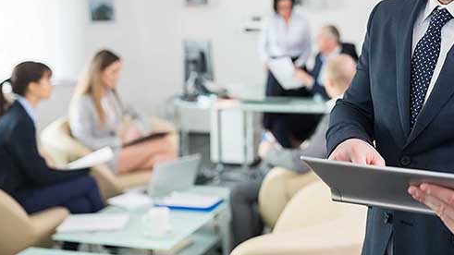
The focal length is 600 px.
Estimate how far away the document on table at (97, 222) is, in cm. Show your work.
Opposite edges: (60, 224), (128, 220)
Physical size: about 36.6 cm
Size in pixels = sqrt((128 - 60)^2 + (224 - 220)^2) = 68 px
Depth = focal length * physical size / size in pixels = 600 * 36.6 / 68 = 322.9 cm
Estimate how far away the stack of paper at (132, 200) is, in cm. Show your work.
Opposite edges: (109, 205), (149, 196)
Physical size: about 24.1 cm
Size in pixels = sqrt((149 - 109)^2 + (205 - 196)^2) = 41 px
Depth = focal length * physical size / size in pixels = 600 * 24.1 / 41 = 352.7 cm
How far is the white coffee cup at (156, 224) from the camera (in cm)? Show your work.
Opposite edges: (156, 206), (156, 237)
Physical size: about 15.7 cm
Size in pixels = 237 - 206 = 31 px
Depth = focal length * physical size / size in pixels = 600 * 15.7 / 31 = 303.9 cm
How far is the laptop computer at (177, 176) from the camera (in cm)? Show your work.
Opposite edges: (148, 184), (198, 167)
Physical size: about 33.8 cm
Size in pixels = sqrt((198 - 148)^2 + (184 - 167)^2) = 53 px
Depth = focal length * physical size / size in pixels = 600 * 33.8 / 53 = 382.6 cm
